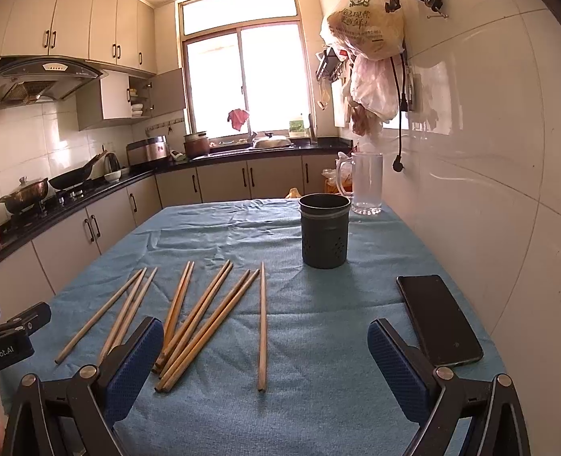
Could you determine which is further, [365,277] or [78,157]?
[78,157]

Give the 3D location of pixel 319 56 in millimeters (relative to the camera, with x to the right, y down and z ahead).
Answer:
(279, -1171, 1369)

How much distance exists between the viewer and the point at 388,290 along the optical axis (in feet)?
1.03

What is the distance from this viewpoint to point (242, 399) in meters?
0.18

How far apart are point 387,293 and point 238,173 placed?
4.851ft

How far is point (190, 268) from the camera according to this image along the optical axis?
395 mm

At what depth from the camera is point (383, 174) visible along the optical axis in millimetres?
962

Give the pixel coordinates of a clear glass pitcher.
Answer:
(367, 183)

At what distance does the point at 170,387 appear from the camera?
182mm

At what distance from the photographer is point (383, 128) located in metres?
0.89

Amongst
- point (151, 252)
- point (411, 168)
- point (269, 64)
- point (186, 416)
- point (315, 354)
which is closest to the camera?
point (186, 416)

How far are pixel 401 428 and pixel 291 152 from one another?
1.58 m

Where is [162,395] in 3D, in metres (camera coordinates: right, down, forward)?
(-0.111, 0.157, 0.173)

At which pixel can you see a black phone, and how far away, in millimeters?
(437,318), 237 millimeters

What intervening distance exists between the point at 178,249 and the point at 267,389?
1.201 feet

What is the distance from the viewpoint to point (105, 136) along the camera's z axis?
5.464ft

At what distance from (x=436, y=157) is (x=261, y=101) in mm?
1844

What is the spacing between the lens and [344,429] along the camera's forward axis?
144mm

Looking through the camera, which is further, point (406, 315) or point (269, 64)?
point (269, 64)
